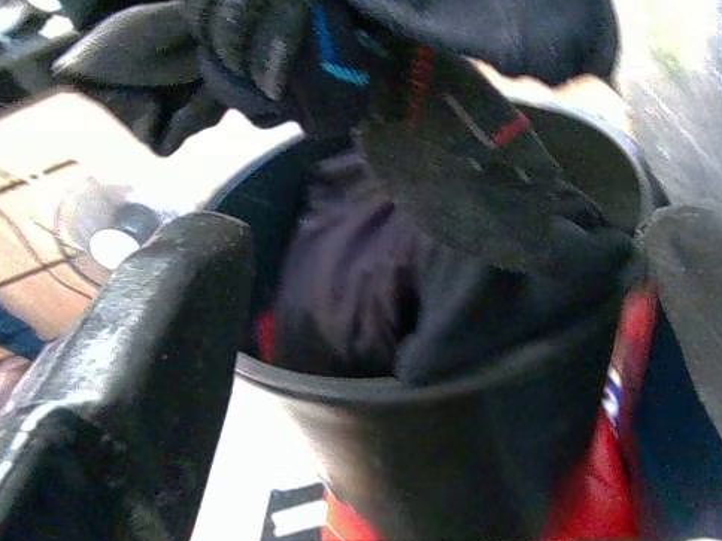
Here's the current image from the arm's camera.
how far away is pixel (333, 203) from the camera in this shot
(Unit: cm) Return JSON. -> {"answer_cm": 43.5}
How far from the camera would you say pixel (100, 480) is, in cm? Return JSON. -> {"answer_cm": 6.0}
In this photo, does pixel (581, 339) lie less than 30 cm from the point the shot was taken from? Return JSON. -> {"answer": true}
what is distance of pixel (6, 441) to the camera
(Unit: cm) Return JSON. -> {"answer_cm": 5.7}
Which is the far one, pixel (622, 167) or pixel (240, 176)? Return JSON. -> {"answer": "pixel (240, 176)"}
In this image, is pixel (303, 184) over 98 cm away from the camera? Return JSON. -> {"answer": false}
